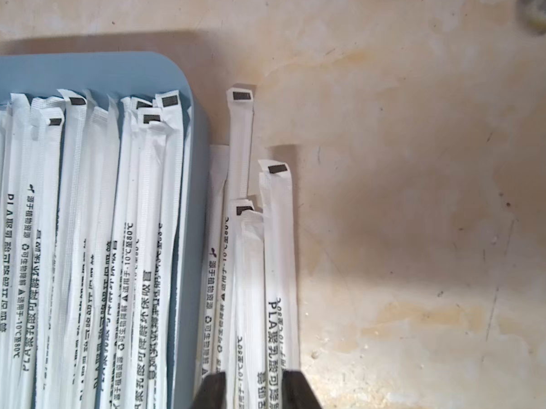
From the viewpoint of this photo, point x=453, y=143 is 16.7 cm away.
Point x=126, y=220 and point x=326, y=299 sit about 12.6 cm from each other.
Point x=491, y=366 lies at a distance from point x=41, y=286 of about 26.4 cm.
The estimated distance from point x=222, y=315 to point x=283, y=71 is 13.7 cm.
